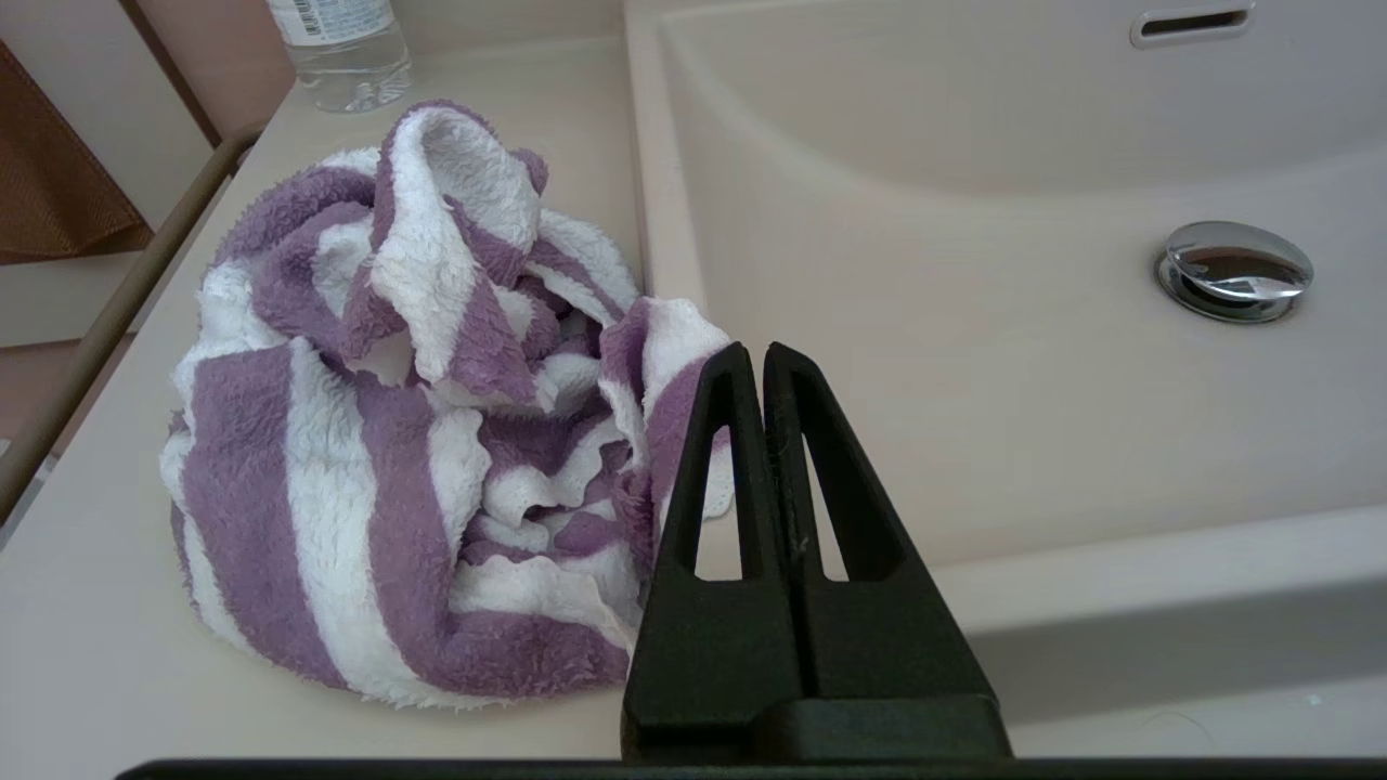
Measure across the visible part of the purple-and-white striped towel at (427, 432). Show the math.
Actual size ≈ 14.5 cm
Endpoints: (350, 689), (514, 148)
Size in the image = sqrt((514 - 350)^2 + (689 - 148)^2) = 565 px
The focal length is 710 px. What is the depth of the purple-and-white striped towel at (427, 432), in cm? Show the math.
Distance from the camera = focal length * actual size / size in the image = 710 * 14.5 / 565 = 18.2 cm
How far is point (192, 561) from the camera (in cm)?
19.1
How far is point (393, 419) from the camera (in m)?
0.21
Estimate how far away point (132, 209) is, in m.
0.51
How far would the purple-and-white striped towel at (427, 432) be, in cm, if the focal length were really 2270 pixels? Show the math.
Distance from the camera = focal length * actual size / size in the image = 2270 * 14.5 / 565 = 58.3 cm
